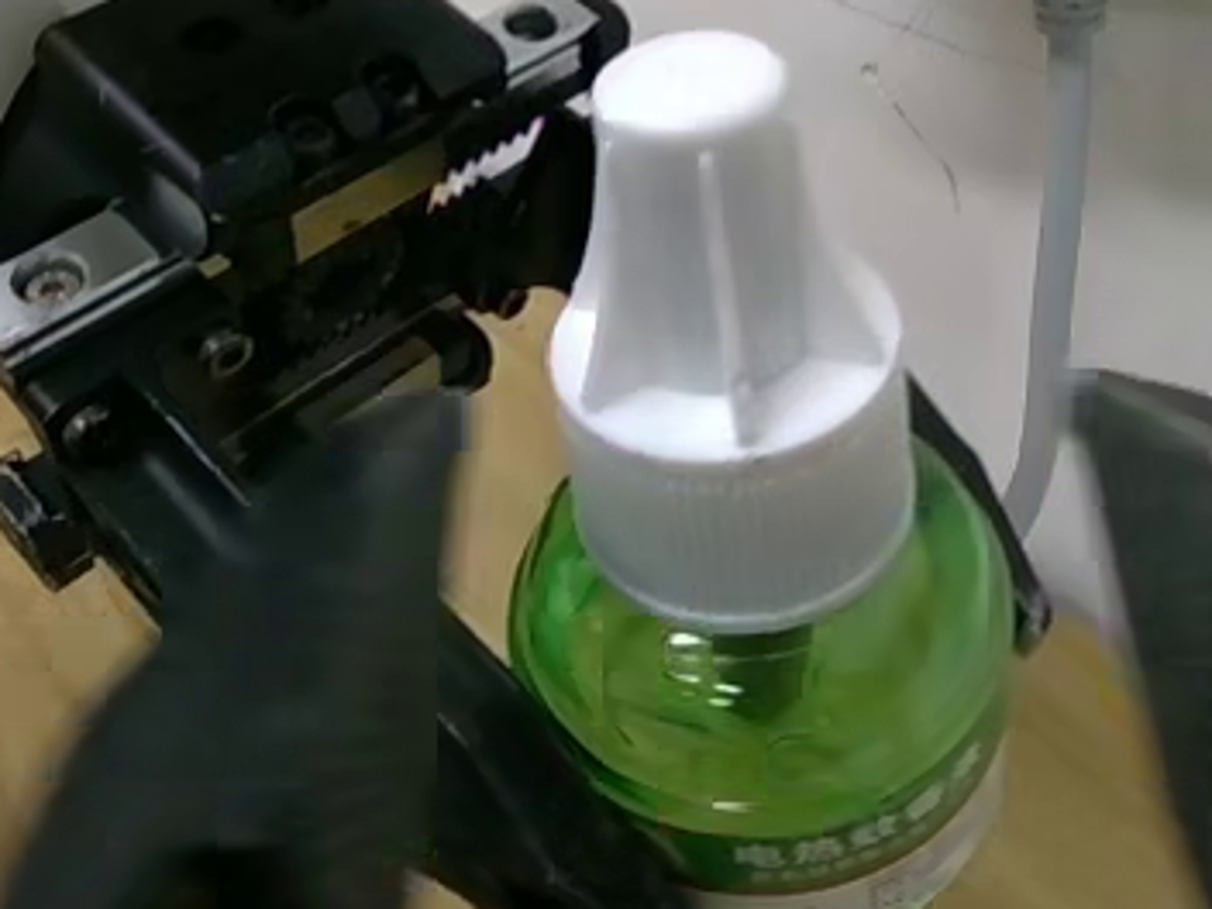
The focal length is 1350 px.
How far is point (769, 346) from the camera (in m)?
0.088
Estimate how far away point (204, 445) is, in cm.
12.3
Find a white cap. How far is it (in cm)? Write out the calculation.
Pixel: (721, 352)
Edge pixels: (553, 349), (896, 316)
Span in the image = √((896 − 553)² + (349 − 316)²) = 345 px
True span ≈ 2.4 cm
Depth = focal length × true span / span in the image = 1350 × 2.4 / 345 = 9.4 cm
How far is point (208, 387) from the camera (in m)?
0.128
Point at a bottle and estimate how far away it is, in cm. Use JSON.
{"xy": [762, 593], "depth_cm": 9.6}
